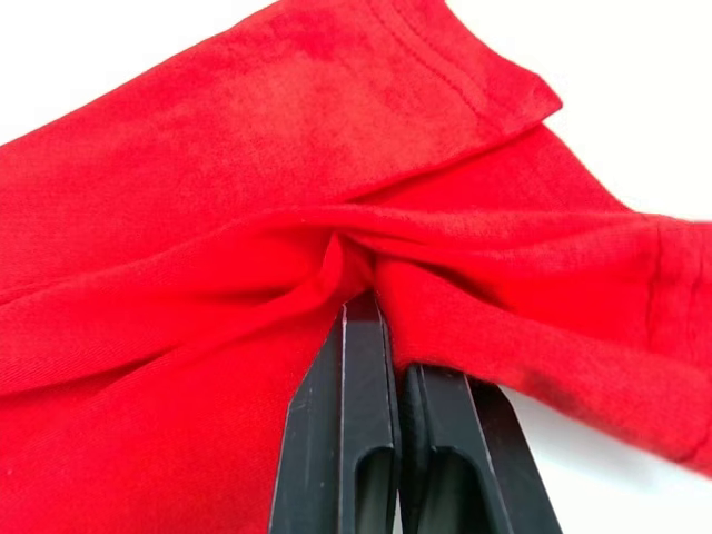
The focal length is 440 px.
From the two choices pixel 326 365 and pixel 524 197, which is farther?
pixel 524 197

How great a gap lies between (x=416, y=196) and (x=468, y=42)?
1.87 inches

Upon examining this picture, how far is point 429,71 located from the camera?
0.111m

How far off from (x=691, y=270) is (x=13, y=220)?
15.1 cm

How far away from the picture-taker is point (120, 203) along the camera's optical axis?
112 mm

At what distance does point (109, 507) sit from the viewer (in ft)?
0.271

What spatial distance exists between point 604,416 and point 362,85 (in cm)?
9.3

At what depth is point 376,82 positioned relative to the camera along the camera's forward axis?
4.47 inches

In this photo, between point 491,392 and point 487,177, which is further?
point 487,177

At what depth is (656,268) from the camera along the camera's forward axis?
0.247ft

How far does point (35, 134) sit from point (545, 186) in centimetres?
13.7

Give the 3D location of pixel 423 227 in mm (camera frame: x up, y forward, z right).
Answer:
(7, 83, 13)

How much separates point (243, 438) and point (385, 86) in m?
0.090

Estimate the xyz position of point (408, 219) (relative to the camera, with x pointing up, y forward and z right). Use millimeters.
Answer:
(8, 84, 10)

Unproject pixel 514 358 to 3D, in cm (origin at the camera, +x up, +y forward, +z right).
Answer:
(-1.4, 6.6, 2.4)

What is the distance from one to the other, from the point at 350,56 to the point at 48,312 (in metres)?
0.098

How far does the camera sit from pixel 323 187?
3.98 inches

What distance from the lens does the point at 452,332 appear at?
0.219 ft

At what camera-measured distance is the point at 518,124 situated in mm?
101

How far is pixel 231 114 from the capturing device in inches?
4.58
